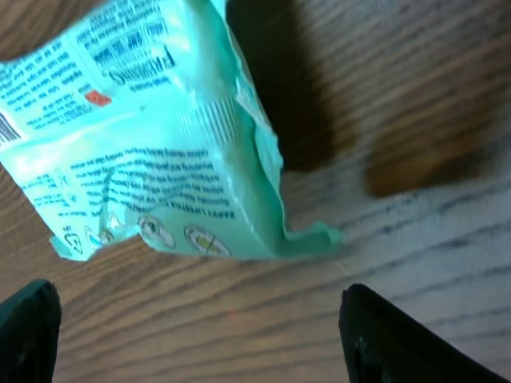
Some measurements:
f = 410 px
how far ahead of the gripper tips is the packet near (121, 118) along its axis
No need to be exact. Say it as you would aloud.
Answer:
Two centimetres
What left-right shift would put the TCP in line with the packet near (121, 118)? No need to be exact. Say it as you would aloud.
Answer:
Left: two centimetres
